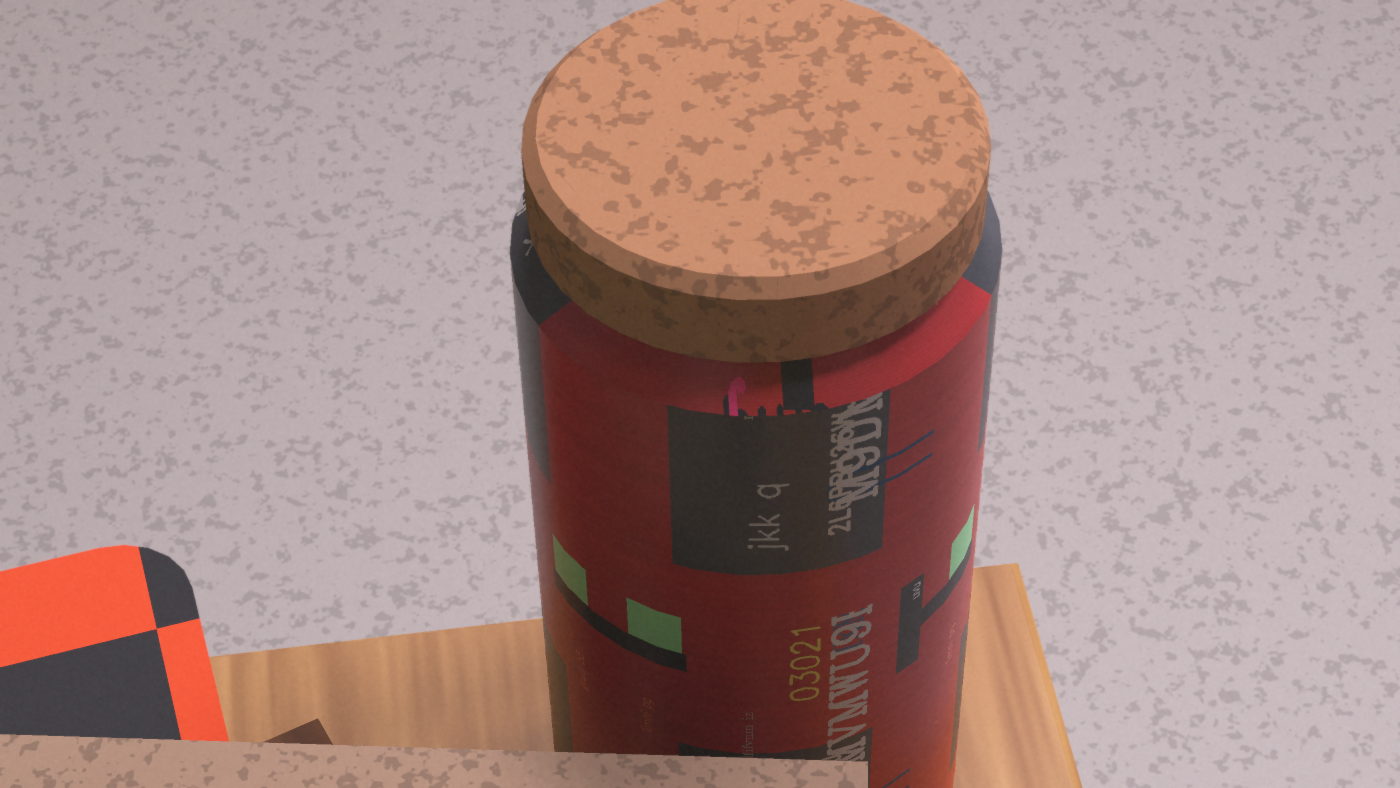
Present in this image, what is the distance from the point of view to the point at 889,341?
0.346m

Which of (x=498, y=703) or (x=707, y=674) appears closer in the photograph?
(x=707, y=674)

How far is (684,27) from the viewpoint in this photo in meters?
0.365

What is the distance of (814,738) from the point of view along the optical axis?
1.293 ft

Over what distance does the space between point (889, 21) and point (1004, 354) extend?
121.2cm

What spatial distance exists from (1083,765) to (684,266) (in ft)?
3.515

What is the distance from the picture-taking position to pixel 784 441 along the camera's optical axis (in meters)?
0.347

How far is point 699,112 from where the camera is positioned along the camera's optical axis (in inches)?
13.90

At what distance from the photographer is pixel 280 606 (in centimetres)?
144.5

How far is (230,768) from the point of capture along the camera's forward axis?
14.50 inches

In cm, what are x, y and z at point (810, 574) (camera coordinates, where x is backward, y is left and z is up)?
(-36.7, -1.5, -2.4)

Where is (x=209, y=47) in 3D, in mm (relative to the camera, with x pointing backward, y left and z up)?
(-1772, 321, 227)

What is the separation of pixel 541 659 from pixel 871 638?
0.108 m

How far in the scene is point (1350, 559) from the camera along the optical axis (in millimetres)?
1457

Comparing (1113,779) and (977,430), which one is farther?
(1113,779)

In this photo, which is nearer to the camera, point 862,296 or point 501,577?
point 862,296

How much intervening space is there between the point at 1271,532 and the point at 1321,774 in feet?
0.526
